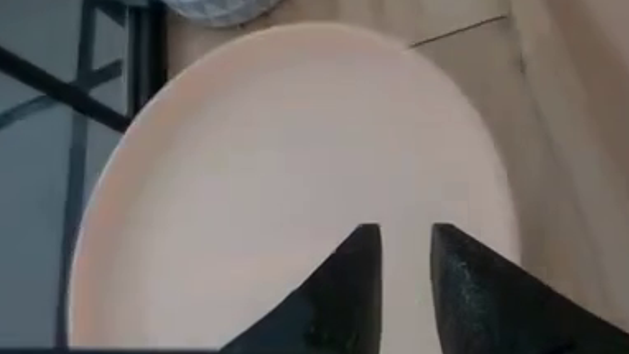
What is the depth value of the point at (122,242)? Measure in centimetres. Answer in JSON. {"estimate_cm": 23.5}
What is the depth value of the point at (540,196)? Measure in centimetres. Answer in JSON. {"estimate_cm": 23.1}
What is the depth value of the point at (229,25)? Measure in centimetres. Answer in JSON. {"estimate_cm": 35.3}
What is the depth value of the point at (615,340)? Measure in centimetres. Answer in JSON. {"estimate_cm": 5.9}
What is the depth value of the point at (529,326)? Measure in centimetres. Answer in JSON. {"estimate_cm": 6.3}
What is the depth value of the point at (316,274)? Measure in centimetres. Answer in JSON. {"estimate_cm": 8.3}
